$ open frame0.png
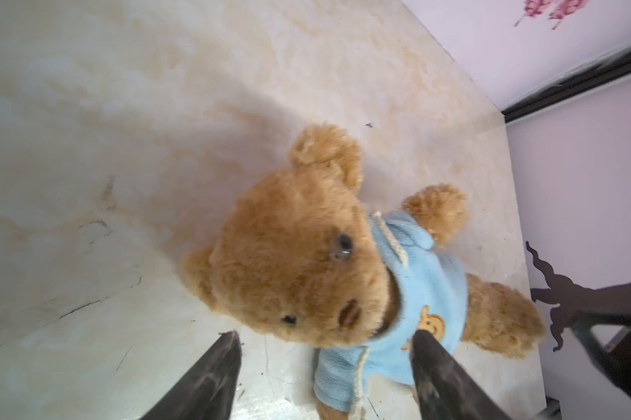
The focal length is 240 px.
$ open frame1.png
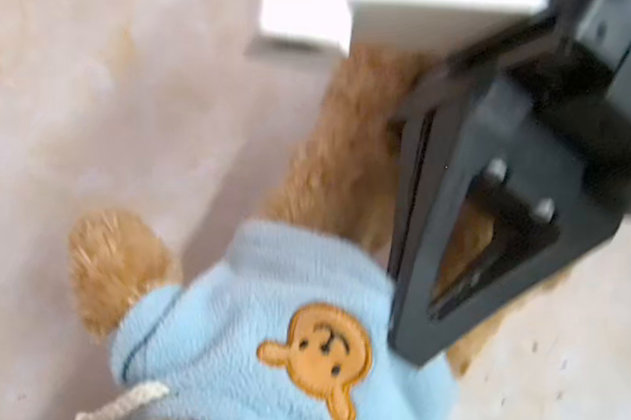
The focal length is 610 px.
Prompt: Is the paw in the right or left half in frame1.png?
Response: left

